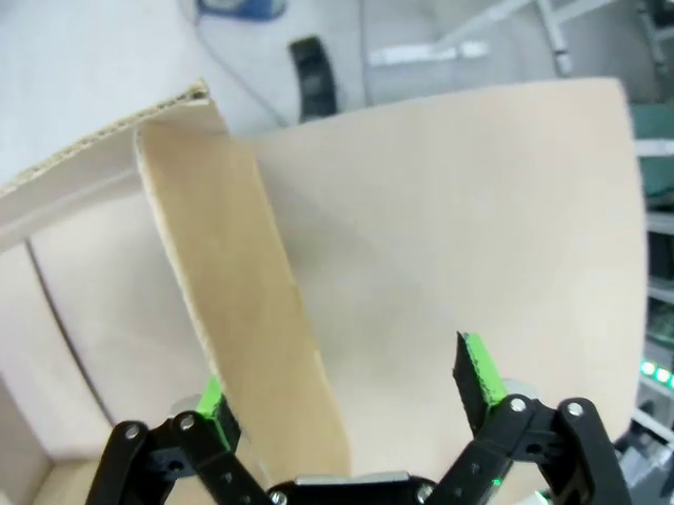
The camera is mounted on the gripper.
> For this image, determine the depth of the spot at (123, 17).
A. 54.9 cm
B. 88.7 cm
B
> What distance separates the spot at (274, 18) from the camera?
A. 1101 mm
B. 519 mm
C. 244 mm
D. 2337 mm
A
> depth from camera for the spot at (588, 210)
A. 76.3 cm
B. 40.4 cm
B
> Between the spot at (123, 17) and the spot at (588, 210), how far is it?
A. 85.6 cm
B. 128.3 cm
B
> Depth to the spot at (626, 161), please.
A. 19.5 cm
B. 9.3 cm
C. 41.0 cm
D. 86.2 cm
C
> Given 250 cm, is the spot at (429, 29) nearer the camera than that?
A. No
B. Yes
B
